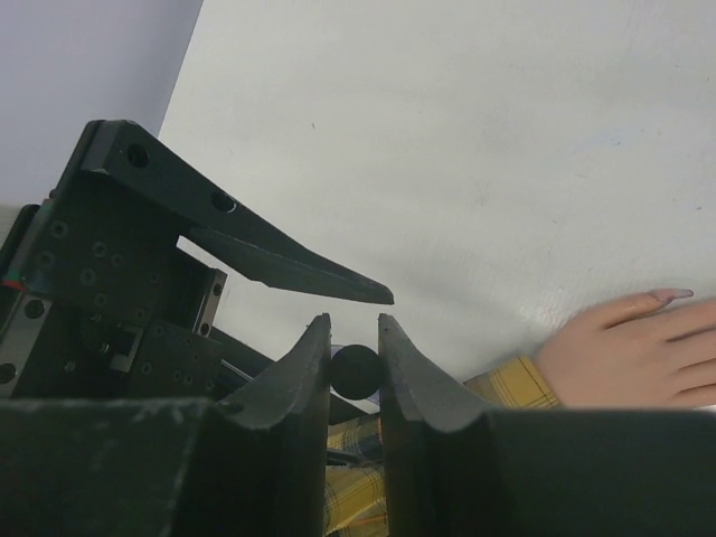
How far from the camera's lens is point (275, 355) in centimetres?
49.4

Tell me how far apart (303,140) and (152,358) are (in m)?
0.400

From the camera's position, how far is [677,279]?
32.0 centimetres

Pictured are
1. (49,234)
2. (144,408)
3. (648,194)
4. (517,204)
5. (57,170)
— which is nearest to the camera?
(144,408)

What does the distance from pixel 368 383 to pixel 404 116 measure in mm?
384

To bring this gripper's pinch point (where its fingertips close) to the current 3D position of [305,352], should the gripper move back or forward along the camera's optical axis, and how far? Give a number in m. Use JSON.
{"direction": "back", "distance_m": 0.042}

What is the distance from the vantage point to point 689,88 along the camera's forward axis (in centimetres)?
33.4

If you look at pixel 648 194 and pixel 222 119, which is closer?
pixel 648 194

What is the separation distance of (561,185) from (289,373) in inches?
13.69

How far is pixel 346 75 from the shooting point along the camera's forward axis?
502 millimetres

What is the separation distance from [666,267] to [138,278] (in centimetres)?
35.3

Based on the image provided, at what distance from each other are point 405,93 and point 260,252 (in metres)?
0.353

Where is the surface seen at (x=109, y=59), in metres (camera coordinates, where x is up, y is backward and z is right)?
(0.325, -0.655, -0.380)

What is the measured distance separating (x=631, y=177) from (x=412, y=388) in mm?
347

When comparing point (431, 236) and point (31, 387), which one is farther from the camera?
point (431, 236)

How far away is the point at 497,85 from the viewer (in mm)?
411

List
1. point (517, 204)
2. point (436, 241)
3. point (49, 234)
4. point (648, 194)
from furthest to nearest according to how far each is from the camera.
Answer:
point (436, 241) > point (517, 204) > point (648, 194) > point (49, 234)

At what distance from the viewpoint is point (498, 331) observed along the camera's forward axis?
378 mm

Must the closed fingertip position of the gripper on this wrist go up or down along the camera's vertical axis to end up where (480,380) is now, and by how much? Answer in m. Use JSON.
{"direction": "down", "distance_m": 0.067}

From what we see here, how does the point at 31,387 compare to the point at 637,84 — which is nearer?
the point at 31,387

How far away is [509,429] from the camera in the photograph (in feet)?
0.108

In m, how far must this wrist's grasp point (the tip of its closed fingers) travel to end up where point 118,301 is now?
0.085

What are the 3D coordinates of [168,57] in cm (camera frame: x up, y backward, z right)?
(36.5, -72.8, -32.2)

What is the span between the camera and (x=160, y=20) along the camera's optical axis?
69.9 centimetres

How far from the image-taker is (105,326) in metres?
0.160

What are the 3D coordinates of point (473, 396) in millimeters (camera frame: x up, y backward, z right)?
(-23, -81, 21)

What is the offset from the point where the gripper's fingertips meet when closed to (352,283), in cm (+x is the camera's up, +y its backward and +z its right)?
(1.4, -3.3, -0.1)
